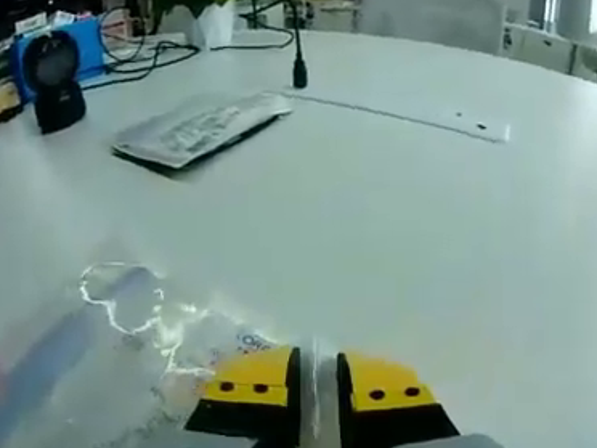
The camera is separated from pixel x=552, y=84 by 48.5 cm.
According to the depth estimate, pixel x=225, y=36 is 81.2 cm from the camera.
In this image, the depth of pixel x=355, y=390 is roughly 8.6 cm.
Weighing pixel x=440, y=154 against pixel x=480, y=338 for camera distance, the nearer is pixel x=480, y=338.
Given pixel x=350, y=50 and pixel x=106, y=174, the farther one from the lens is pixel x=350, y=50.
